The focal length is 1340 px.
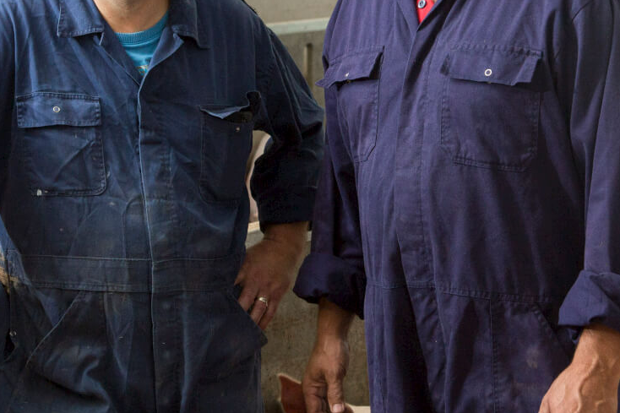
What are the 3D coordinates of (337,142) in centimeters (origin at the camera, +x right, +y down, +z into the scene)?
(5, -12, 243)

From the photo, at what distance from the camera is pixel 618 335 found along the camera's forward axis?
204 cm

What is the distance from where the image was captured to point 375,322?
2.31m

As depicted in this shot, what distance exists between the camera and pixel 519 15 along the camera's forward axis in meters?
2.11

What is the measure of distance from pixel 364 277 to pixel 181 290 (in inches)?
13.2

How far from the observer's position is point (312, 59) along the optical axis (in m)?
6.73

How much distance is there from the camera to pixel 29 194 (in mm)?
2419

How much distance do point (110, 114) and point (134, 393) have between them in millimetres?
508

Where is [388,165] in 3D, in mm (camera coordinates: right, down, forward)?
(131, -69, 2230)

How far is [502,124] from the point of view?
211cm

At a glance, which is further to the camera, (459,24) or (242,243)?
(242,243)

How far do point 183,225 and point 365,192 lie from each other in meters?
0.35

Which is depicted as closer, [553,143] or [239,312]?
[553,143]

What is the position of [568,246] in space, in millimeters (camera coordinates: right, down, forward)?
(416, 63, 2162)

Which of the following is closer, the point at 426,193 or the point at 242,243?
the point at 426,193

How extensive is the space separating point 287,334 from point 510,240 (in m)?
1.20

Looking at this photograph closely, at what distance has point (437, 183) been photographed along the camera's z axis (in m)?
2.16

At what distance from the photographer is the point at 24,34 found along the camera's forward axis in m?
2.39

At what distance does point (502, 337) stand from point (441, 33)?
50 cm

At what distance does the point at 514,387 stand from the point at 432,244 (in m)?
0.26

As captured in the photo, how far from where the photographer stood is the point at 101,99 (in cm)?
240
